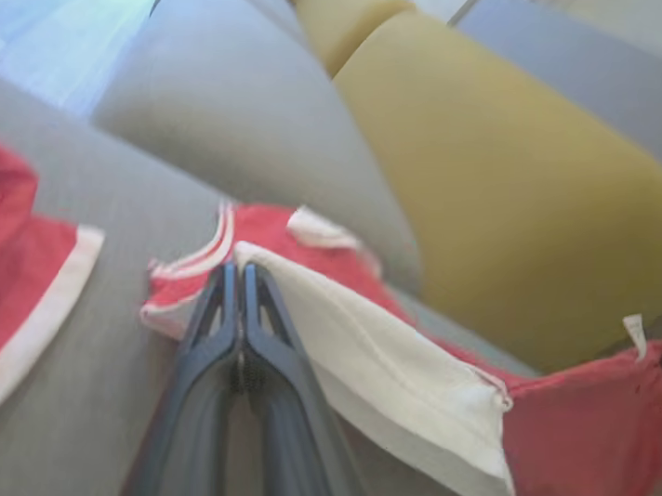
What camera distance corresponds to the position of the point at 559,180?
30.71 inches

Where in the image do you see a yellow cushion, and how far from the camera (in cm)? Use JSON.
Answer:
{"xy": [506, 191], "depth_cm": 83.8}

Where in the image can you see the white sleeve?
(387,357)

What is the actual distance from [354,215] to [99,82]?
0.89 metres

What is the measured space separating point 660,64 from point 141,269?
1239 millimetres

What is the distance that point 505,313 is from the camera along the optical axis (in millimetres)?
806

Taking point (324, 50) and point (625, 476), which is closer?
point (625, 476)

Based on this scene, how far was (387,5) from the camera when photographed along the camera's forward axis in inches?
63.77

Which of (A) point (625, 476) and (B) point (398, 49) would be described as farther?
(B) point (398, 49)

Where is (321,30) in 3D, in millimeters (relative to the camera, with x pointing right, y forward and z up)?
(-39, 1893, 909)

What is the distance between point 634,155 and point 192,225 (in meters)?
0.72

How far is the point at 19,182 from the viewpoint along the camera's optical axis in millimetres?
196

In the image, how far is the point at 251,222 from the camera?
393mm

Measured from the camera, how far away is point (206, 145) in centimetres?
56.7

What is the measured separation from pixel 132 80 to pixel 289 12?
1542 millimetres

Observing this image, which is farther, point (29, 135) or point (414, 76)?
point (414, 76)

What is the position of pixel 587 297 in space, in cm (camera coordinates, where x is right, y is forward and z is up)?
(39.6, 79.8, -7.7)

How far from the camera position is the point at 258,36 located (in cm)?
110.8

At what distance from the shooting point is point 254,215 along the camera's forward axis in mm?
405
